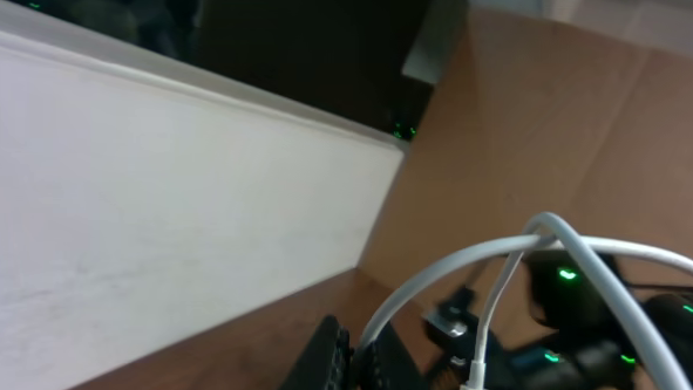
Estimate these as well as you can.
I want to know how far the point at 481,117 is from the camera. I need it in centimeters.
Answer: 93.4 cm
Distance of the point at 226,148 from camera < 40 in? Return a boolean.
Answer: True
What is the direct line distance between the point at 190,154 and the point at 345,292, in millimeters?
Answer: 595 mm
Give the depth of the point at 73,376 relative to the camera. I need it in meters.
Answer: 0.426 m
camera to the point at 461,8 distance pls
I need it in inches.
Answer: 38.4 in
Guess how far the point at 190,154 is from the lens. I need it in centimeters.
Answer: 42.9 cm
